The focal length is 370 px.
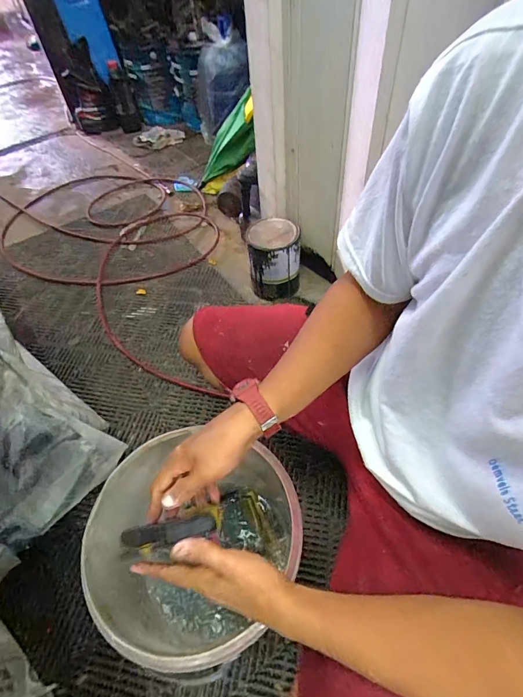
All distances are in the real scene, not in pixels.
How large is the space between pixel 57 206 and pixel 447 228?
1.793m

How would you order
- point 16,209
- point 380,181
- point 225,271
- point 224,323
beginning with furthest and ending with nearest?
1. point 16,209
2. point 225,271
3. point 224,323
4. point 380,181

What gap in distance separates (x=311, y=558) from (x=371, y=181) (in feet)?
2.290

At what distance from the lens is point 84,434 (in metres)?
0.592

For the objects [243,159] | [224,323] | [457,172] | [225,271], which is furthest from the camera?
[243,159]

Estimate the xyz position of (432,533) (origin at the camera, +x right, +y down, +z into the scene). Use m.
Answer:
(0.204, 0.220, 0.443)

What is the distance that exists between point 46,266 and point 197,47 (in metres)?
1.223

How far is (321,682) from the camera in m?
0.383

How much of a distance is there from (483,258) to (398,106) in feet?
1.909

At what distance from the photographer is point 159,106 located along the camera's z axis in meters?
1.961

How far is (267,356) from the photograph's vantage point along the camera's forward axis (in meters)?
0.614

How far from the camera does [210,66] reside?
1561 mm

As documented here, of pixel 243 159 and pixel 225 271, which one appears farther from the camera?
pixel 243 159

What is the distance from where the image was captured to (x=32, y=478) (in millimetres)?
548

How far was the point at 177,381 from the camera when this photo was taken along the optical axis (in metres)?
1.021

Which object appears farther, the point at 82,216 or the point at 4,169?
the point at 4,169

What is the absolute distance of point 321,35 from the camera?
855 millimetres

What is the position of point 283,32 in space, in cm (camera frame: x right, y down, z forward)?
(4.7, -66.9, 79.0)

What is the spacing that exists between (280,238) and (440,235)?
0.845 m

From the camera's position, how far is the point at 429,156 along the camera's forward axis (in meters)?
0.263

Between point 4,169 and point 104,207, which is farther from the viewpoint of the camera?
point 4,169

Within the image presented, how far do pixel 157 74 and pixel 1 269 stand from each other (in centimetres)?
129.9

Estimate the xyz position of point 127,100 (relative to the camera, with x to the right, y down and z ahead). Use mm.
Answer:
(-706, -1312, 1967)
